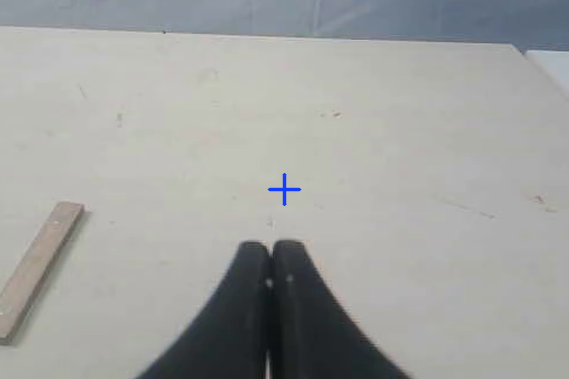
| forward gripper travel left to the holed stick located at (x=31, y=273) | 0.20 m |
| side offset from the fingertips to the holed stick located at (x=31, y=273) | left by 0.14 m |
